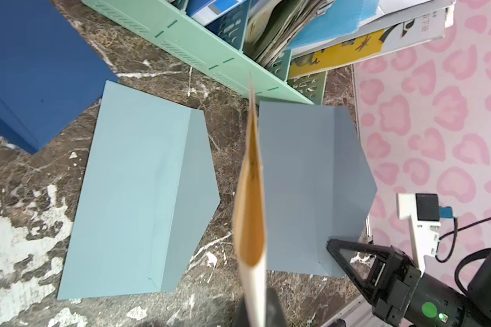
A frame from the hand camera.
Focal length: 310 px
How about the paper at column 150, row 191, does it exceed 41 cm across? Answer yes or no.
No

What's the z-distance of the grey envelope from the camera? Roughly is fine.
43 cm

In this picture, how far from the camera is the paper at column 150, row 191? Roughly is fine.
38 cm

What's the as-the-crow-flies distance from the grey envelope at column 315, row 166 to the paper at column 150, row 191? Roughly is fine.
22 cm

